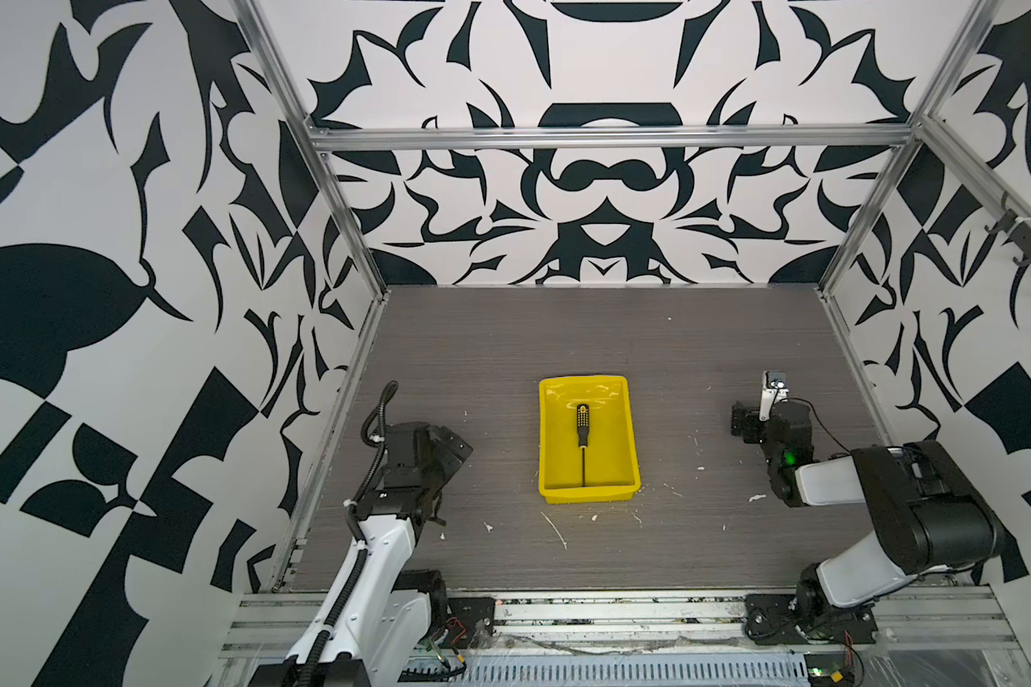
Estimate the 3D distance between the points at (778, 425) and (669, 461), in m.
0.249
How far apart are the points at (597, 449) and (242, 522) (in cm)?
61.9
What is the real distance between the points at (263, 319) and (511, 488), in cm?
54.1
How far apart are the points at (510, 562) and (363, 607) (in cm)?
38.6
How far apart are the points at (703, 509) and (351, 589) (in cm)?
60.4
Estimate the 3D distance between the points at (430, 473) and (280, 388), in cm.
39.9
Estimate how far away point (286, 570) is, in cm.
82.6
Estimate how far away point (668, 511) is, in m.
0.875
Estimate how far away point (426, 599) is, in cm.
64.6
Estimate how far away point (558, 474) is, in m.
0.919
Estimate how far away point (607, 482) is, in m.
0.903
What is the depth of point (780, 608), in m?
0.760
